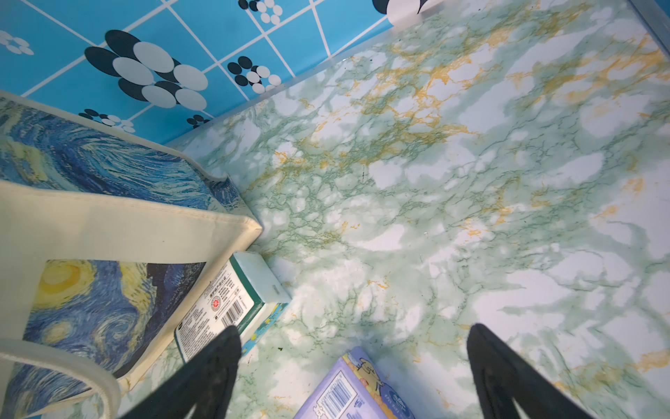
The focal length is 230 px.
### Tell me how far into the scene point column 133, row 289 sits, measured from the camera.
0.263m

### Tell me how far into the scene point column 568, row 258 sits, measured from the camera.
0.231m

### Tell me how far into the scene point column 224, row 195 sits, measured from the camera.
0.394m

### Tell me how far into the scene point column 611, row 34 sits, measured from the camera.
0.268m

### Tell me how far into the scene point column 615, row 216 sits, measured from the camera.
0.226m

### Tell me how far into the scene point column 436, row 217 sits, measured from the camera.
0.286m

